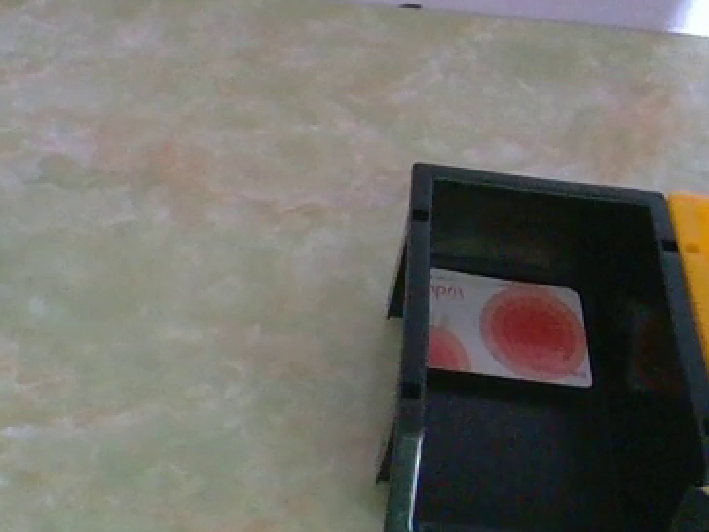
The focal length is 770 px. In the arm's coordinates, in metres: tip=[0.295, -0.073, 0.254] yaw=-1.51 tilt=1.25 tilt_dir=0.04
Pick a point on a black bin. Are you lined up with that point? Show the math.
Black bin: pixel (530, 184)
Where the gripper would land if it went straight down: below the picture
Gap right in the picture ≈ 0.114 m
Gap up in the picture ≈ 0.222 m
Picture right, in the arm's axes = (cos(yaw), sin(yaw)) = (cos(-1.51), sin(-1.51)) = (0.061, -0.998)
Picture up, in the arm's axes = (-sin(yaw), cos(yaw)) = (0.998, 0.061)
Move = gap right × picture right + gap up × picture up = 0.114 × (0.061, -0.998) + 0.222 × (0.998, 0.061) = (0.229, -0.100) m
Goal = tip + move = (0.295, -0.073) + (0.229, -0.100) = (0.524, -0.173) m
Length of the move = √(0.229² + (-0.100)²) = 0.250 m
Lined up (within 0.02 m)? 0.250 ≥ 0.02, so no
